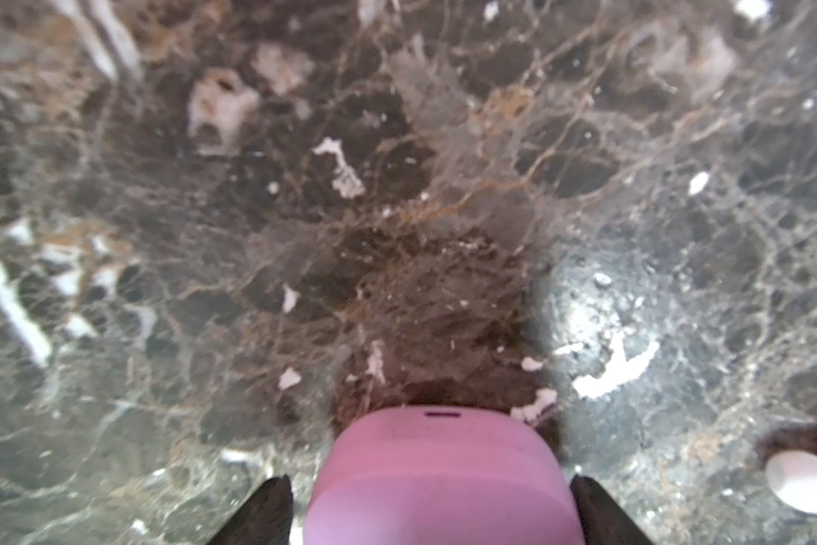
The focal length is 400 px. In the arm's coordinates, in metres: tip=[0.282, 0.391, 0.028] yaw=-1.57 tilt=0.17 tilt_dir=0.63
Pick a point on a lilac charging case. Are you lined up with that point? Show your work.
Lilac charging case: at (444, 521)
Spot straight below the gripper: (421, 500)
Gap right in the image ≈ 0.006 m
Gap up in the image ≈ 0.010 m (measured in the arm's xy plane; from this camera angle, the point appears below the landing spot)
Image right, in the arm's axes = (cos(yaw), sin(yaw)) = (cos(-1.57), sin(-1.57)) = (0.001, -1.000)
Image up, in the arm's axes = (-sin(yaw), cos(yaw)) = (1.000, 0.001)
Move = gap right × image right + gap up × image up = 0.006 × (0.001, -1.000) + 0.010 × (1.000, 0.001) = (0.010, -0.006) m
New position = tip + move = (0.282, 0.391) + (0.010, -0.006) = (0.292, 0.385) m
Distance to move = √(0.010² + (-0.006)²) = 0.012 m
Lined up (within 0.02 m)? 0.012 < 0.02, so yes
